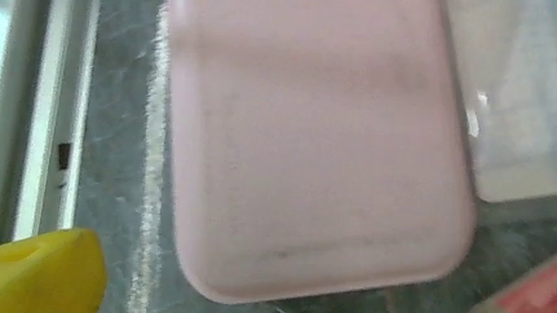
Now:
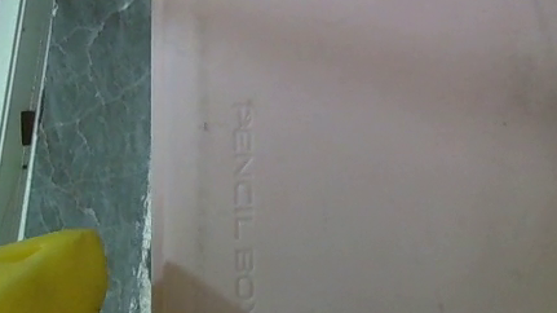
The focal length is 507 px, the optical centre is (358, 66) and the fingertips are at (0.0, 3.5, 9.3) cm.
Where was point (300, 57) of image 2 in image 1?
[264, 67]
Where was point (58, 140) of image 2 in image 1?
[96, 150]
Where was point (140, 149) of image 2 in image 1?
[157, 149]
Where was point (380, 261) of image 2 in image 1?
[322, 188]
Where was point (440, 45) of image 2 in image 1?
[348, 52]
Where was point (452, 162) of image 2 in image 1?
[362, 122]
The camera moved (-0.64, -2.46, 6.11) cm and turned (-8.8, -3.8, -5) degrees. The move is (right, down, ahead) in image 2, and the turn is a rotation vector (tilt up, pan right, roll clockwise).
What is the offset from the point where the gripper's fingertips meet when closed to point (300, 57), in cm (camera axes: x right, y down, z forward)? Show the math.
In image 1: (264, 67)
Lens distortion: small
Corrected for the turn = (264, 67) rotated by (8.8, 3.8, 5) degrees = (301, -18)
Parallax in y = -18 - 57 = -75 px
Pixels from centre = -18 - 66 = -84 px
Depth = (focal length * move down - pixels from centre * move ahead) / parallax = (507 * (-2.46) - (-84) * 6.11) / (-75) = (-1247.22 - (-513.24)) / (-75) = -733.98 / (-75) = 9.8 cm
Right of the camera = (x - centre x) * depth / focal length = (300 - 358) * 9.8 / 507 = -1.1 cm
Down from the camera = (y - centre y) * depth / focal length = (57 - 66) * 9.8 / 507 = -0.2 cm
From the fingertips = (right, down, depth) - fingertips = (-1.1, -0.2, 9.8) - (0.0, 3.5, 9.3) = (-1.1, -3.7, 0.5) cm
If I closed now, would that point be between the fingertips? no
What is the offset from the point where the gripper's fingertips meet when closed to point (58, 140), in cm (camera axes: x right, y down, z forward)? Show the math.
In image 1: (96, 150)
Lens distortion: small
Corrected for the turn = (96, 150) rotated by (8.8, 3.8, 5) degrees = (137, 49)
Parallax in y = 49 - 140 = -91 px
Pixels from centre = 49 - 66 = -17 px
Depth = (focal length * move down - pixels from centre * move ahead) / parallax = (507 * (-2.46) - (-17) * 6.11) / (-91) = (-1247.22 - (-103.87)) / (-91) = -1143.35 / (-91) = 12.6 cm
Right of the camera = (x - centre x) * depth / focal length = (58 - 358) * 12.6 / 507 = -7.5 cm
Down from the camera = (y - centre y) * depth / focal length = (140 - 66) * 12.6 / 507 = 1.8 cm
From the fingertips = (right, down, depth) - fingertips = (-7.5, 1.8, 12.6) - (0.0, 3.5, 9.3) = (-7.5, -1.7, 3.3) cm
If I closed now, would that point be between the fingertips? no
